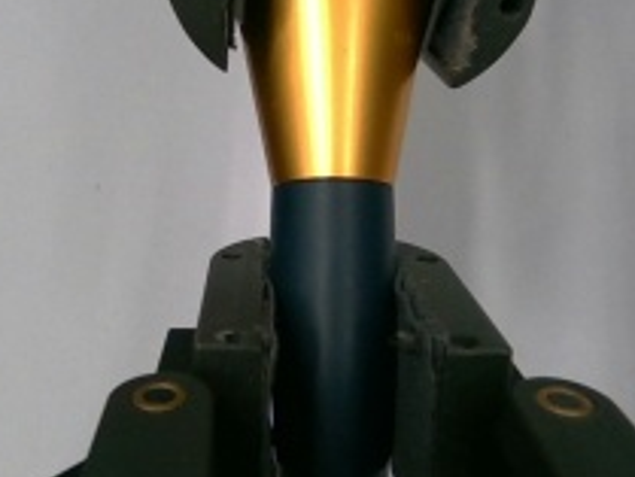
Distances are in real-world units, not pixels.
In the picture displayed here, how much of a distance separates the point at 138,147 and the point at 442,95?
83 mm

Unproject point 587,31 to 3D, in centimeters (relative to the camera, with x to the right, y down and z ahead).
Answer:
(7.4, -5.7, 19.0)

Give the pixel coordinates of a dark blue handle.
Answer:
(335,335)

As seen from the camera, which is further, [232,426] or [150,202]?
[150,202]

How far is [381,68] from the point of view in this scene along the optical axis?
7.7 centimetres

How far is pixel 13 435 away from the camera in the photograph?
150 millimetres

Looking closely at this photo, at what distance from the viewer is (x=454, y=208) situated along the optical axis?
0.568 feet

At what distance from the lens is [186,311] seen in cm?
16.1

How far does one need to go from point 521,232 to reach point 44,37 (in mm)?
139

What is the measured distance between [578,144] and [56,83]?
141 millimetres

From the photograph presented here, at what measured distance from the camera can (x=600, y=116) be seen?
18.3cm

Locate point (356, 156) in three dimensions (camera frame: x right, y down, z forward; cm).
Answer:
(0.4, -1.0, 7.8)

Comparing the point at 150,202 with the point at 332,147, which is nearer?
the point at 332,147

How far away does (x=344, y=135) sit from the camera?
77mm

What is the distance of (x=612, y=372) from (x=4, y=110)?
16.9cm

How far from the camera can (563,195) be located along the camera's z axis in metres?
0.176

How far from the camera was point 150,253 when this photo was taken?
16.4 cm
